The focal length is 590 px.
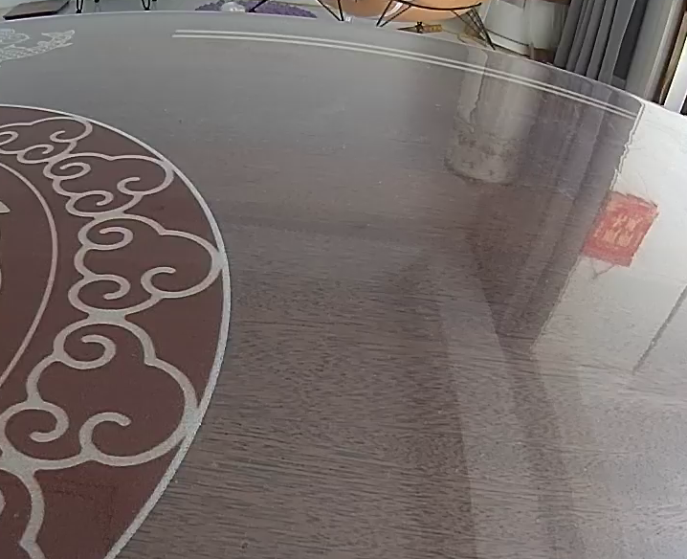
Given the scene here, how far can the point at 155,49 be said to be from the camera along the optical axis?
35.1 cm

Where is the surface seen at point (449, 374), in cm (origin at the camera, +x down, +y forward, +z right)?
(2.7, 17.1, 3.2)

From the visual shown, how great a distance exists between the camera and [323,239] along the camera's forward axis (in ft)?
0.689

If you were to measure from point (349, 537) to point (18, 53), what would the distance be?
0.375m

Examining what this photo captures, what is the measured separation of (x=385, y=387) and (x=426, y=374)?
0.048 ft

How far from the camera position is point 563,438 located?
0.162 meters

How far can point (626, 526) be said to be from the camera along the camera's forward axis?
0.143 m

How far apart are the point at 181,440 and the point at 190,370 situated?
0.023 metres

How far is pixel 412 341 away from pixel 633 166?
262 mm

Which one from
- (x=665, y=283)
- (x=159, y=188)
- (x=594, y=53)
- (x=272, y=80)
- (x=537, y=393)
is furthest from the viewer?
(x=594, y=53)

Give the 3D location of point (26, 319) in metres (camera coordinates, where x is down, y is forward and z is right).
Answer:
(0.009, 0.157, -0.093)

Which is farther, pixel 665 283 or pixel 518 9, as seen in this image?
pixel 518 9

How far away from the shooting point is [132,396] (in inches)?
5.62

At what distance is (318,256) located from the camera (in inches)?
7.96

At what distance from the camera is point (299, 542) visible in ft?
0.399

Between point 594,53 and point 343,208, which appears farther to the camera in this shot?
point 594,53

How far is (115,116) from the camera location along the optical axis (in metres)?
0.268

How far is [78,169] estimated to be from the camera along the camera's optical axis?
22.4 cm

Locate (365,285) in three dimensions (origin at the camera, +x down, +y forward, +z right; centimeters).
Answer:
(0.2, 19.5, 0.7)

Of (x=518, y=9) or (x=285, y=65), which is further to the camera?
(x=518, y=9)

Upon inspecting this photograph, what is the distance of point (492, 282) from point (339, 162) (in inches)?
3.46

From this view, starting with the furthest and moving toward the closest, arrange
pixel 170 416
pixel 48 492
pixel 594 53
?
pixel 594 53 → pixel 170 416 → pixel 48 492

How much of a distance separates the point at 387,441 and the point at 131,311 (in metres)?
0.083
